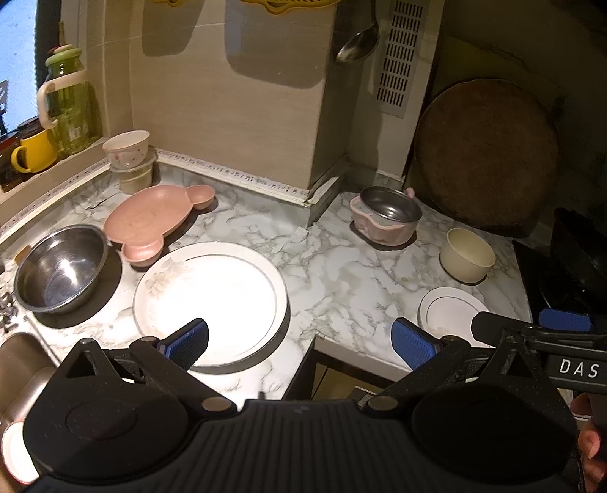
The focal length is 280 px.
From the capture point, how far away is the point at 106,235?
0.414m

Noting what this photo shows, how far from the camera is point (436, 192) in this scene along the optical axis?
0.635 metres

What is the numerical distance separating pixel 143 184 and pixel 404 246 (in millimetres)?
595

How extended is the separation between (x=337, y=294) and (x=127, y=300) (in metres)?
0.320

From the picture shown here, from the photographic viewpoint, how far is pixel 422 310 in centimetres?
40.5

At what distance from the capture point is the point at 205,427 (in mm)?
50

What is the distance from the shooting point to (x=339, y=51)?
0.363 m

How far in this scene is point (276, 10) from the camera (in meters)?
0.318

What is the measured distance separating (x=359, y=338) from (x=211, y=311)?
0.673ft

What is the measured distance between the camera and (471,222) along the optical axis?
2.098 ft

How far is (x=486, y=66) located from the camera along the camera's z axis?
456mm

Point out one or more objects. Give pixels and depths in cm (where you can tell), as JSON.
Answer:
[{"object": "sink", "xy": [19, 372]}, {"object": "yellow mug", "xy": [34, 151]}, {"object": "marble counter", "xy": [341, 273], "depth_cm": 46.4}, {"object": "steel bowl", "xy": [61, 269], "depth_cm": 37.4}, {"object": "round wooden board", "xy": [485, 155], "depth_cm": 52.2}, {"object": "small white plate", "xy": [448, 309], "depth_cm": 41.9}]

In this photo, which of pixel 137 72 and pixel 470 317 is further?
pixel 137 72

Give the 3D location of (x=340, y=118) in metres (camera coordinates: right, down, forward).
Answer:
(0.080, -0.264, 0.519)

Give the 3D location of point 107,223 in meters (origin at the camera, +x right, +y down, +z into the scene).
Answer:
(-0.360, -0.052, 0.441)

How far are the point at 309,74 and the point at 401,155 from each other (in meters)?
0.340

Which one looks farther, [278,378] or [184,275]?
[184,275]

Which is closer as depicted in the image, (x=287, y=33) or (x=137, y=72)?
(x=287, y=33)
